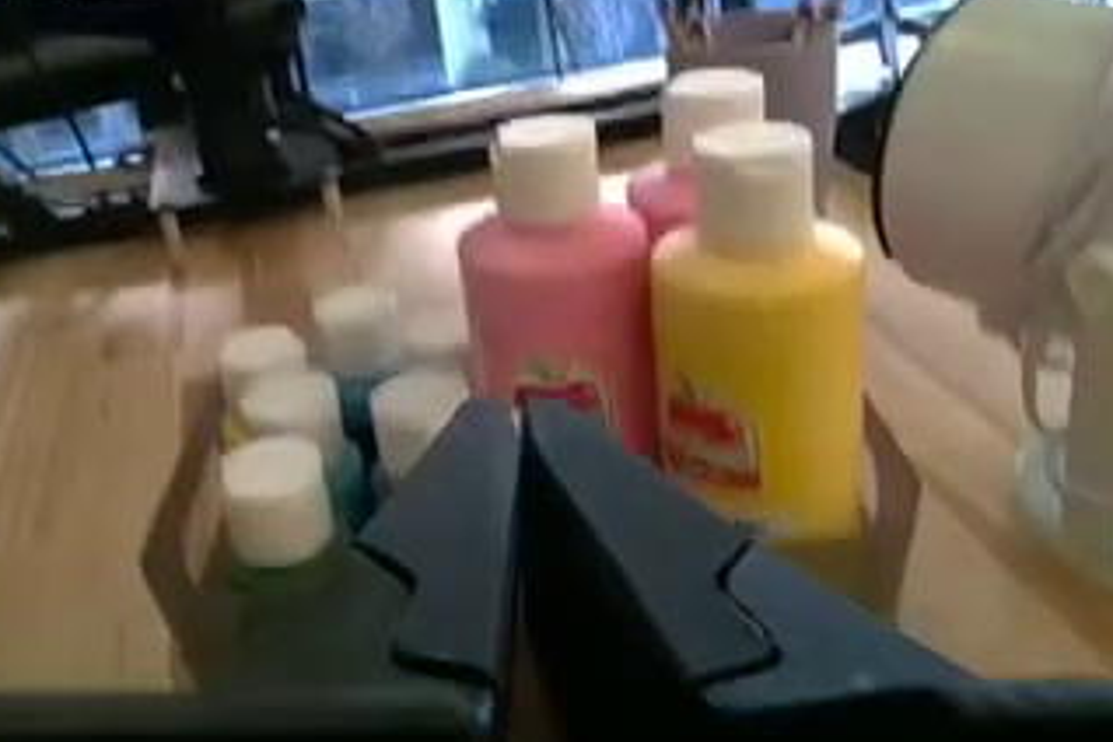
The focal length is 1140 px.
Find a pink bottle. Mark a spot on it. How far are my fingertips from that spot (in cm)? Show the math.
Where the fingertips would meet: pixel (532, 436), depth ≈ 10.9 cm
Pink bottle: pixel (715, 99), depth ≈ 30.4 cm
Forward = object depth - fingertip depth = 30.4 - 10.9 = 19.5 cm
Right of the fingertips ≈ 6.8 cm
Down from the fingertips ≈ -5.7 cm
Straight-line distance = √(forward² + right² + down²) = √(19.5² + 6.8² + (-5.7)²) = 21.4 cm
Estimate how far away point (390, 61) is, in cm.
355.2
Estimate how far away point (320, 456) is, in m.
0.285
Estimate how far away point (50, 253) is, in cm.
72.6
